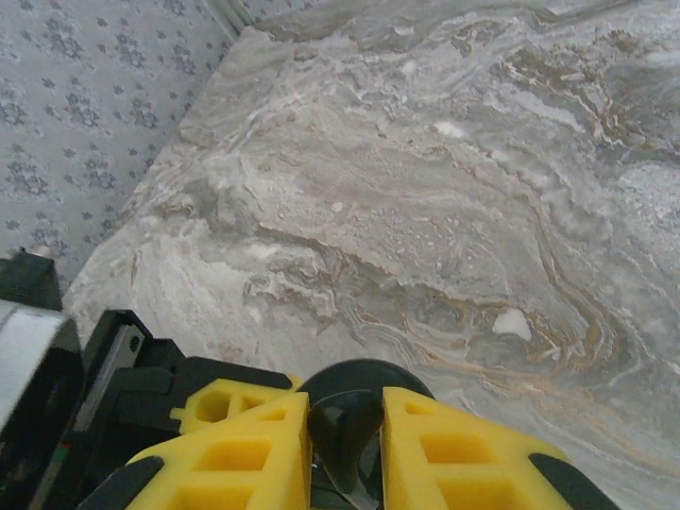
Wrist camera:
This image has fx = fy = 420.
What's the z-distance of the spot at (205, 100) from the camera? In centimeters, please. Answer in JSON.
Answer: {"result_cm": 61.4}
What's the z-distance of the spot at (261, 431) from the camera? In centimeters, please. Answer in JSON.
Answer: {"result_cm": 7.2}
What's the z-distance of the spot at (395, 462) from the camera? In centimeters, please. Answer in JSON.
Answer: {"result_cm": 6.6}
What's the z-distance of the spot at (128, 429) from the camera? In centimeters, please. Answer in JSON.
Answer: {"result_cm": 13.2}
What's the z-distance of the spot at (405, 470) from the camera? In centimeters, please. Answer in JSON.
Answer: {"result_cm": 6.1}
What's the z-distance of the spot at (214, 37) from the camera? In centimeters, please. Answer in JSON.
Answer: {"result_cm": 69.5}
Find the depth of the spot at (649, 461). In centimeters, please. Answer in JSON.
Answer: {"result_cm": 18.7}
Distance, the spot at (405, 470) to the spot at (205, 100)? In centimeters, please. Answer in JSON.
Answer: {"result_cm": 64.8}
